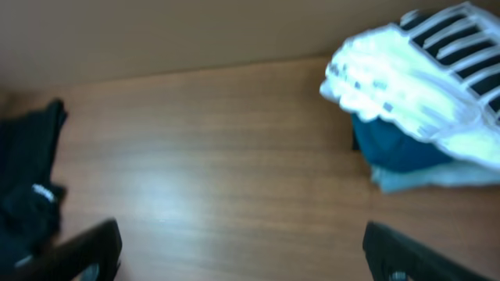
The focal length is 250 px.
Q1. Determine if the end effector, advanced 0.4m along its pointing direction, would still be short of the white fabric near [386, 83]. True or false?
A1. false

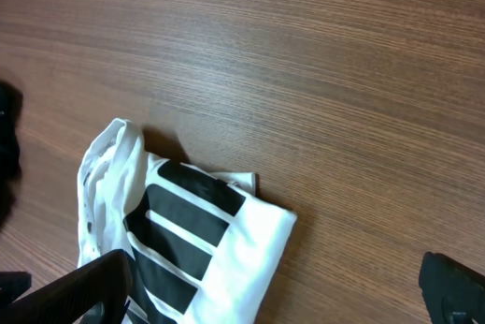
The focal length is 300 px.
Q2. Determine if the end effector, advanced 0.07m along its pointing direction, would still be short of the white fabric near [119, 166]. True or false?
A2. true

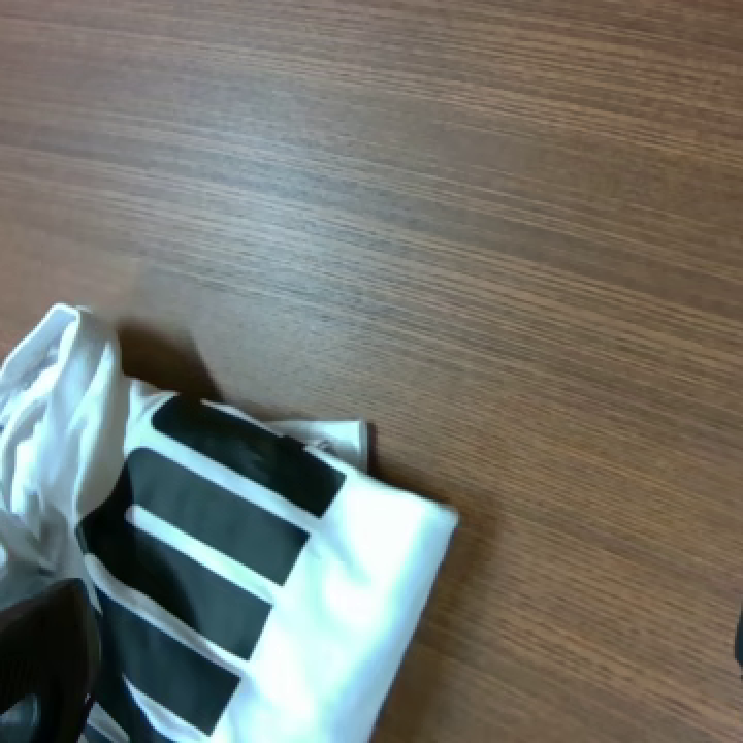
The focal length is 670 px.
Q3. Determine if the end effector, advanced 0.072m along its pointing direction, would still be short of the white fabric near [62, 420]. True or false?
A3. true

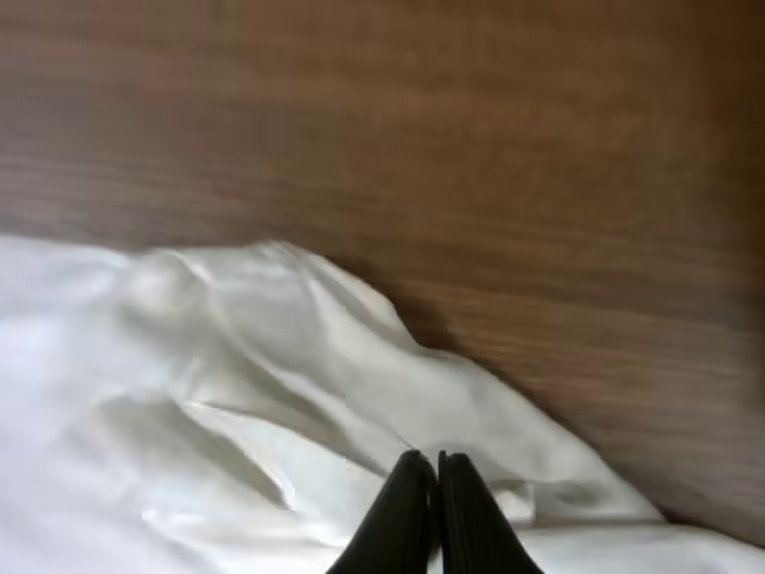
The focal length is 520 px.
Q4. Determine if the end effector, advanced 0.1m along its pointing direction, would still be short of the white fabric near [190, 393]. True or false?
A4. false

